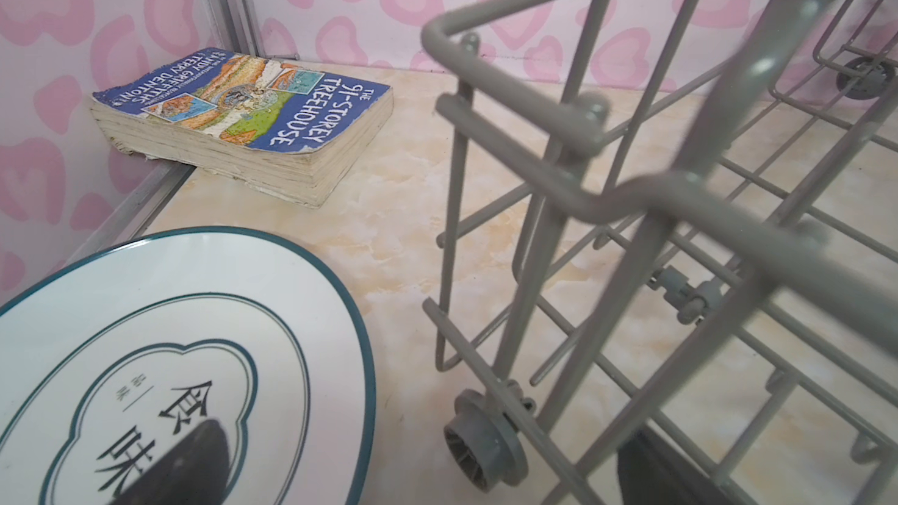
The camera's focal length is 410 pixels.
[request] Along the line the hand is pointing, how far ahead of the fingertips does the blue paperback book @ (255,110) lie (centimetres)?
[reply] Close to 25.6 centimetres.
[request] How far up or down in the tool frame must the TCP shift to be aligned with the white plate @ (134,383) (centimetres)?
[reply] It's 7.4 centimetres down in the gripper's frame.
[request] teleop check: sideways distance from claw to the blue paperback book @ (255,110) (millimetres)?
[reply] About 122 millimetres to the left, I think.
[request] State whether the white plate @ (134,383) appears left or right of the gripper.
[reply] Left, I think.
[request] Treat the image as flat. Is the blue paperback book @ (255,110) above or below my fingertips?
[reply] The blue paperback book @ (255,110) appears above the fingertips in the image.
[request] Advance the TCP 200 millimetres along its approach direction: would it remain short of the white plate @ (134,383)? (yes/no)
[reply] no
